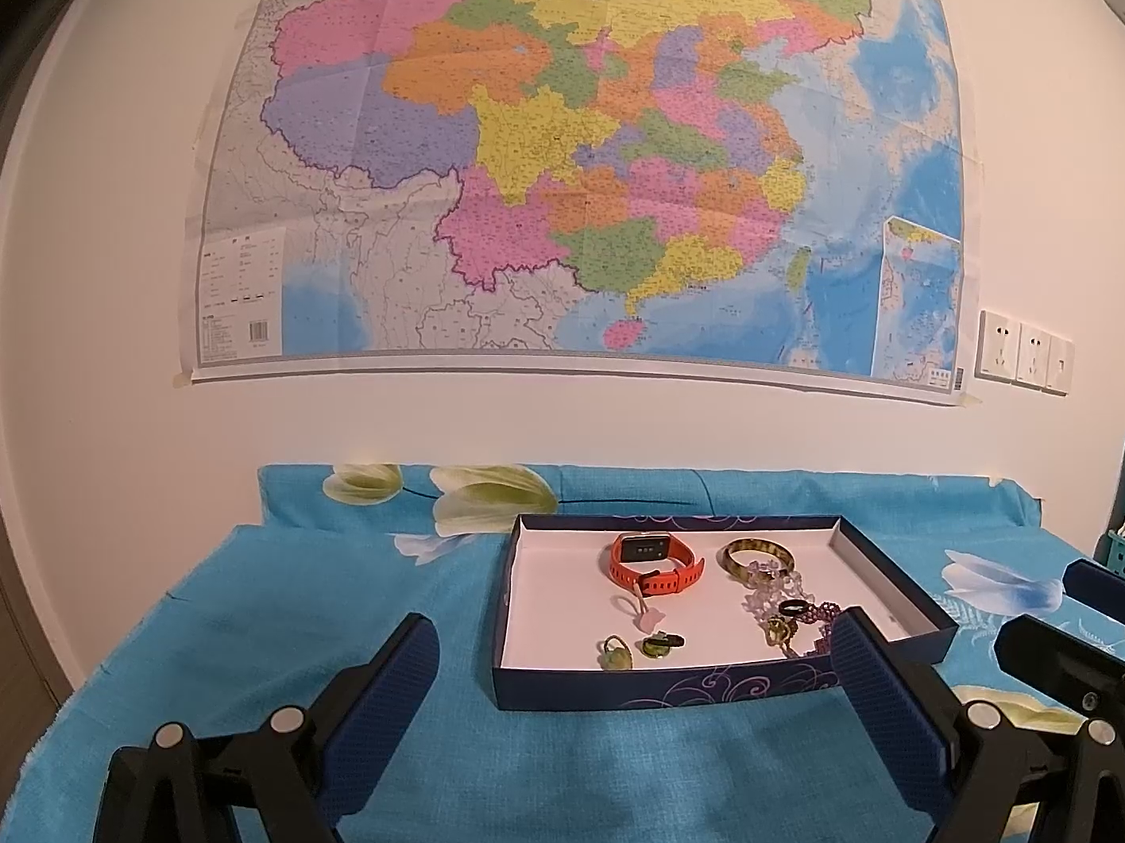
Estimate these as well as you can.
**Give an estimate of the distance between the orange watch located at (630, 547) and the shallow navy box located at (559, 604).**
approx. 3.2 inches

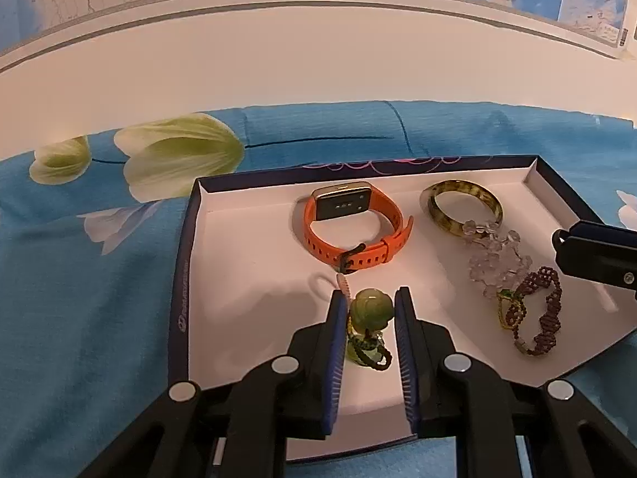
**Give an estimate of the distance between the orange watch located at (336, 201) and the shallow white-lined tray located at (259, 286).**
approx. 3.1 inches

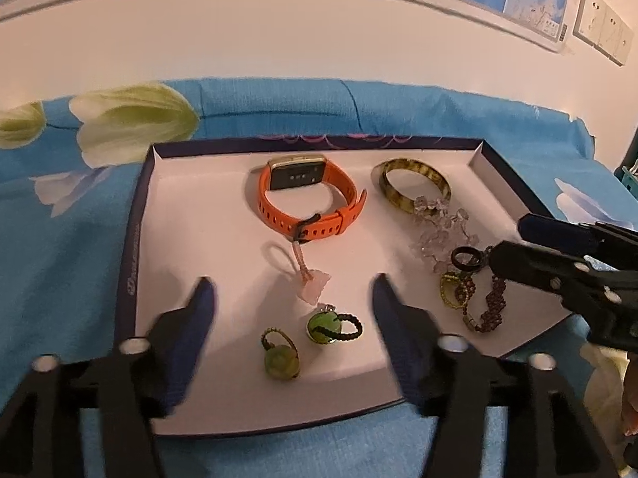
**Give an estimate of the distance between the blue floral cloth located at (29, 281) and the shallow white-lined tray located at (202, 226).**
approx. 4.8 inches

